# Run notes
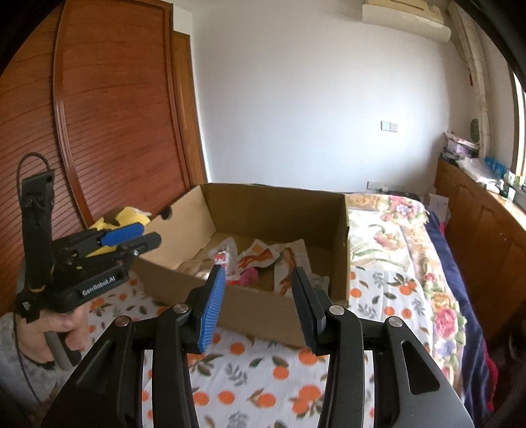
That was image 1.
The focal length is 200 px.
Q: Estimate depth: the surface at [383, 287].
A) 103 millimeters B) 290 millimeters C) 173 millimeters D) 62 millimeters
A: B)
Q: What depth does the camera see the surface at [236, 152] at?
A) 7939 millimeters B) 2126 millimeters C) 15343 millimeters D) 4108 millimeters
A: B)
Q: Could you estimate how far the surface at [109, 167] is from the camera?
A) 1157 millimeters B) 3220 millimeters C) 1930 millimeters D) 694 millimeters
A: D)
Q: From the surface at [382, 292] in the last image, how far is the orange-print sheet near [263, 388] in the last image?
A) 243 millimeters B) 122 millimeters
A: A)
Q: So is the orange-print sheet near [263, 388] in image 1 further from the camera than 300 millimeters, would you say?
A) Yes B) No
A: B)
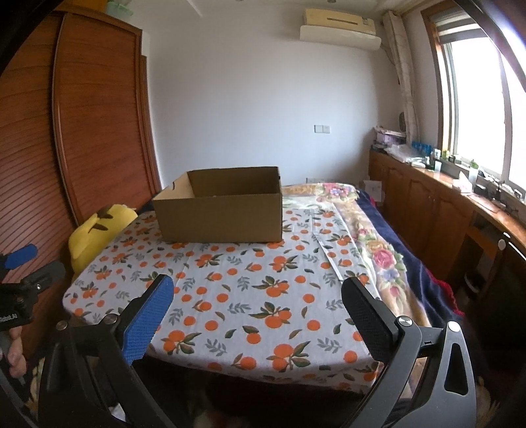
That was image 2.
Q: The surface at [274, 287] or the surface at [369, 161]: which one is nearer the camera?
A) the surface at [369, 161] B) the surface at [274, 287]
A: B)
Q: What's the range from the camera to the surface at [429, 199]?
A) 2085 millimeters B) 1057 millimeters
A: B)
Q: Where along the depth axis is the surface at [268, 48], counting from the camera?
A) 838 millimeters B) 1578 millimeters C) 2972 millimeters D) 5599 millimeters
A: B)
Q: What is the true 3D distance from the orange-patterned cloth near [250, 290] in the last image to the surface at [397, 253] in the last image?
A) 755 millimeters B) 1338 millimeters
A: A)
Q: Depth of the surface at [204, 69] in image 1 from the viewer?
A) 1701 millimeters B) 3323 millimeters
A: A)
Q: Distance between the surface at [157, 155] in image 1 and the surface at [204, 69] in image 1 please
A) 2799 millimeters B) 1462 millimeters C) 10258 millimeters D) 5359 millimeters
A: B)
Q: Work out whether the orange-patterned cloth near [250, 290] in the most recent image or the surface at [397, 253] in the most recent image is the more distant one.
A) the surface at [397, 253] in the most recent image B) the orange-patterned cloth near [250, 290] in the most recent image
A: A)
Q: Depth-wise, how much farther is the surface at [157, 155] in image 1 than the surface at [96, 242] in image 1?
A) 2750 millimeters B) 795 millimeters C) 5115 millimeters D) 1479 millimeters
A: B)
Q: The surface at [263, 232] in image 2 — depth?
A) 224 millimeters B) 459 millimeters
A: B)
